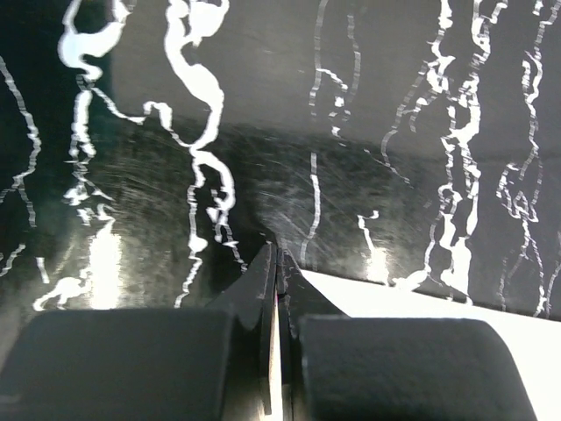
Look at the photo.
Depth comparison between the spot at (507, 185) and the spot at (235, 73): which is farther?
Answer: the spot at (507, 185)
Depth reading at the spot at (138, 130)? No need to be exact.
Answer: 14 cm
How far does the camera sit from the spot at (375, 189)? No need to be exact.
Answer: 17 cm
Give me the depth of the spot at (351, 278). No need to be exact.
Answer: 17 cm
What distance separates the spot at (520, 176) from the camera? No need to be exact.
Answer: 19 cm
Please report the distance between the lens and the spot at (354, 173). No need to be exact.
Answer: 17 cm
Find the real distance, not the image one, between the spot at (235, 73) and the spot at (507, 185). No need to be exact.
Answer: 16 cm
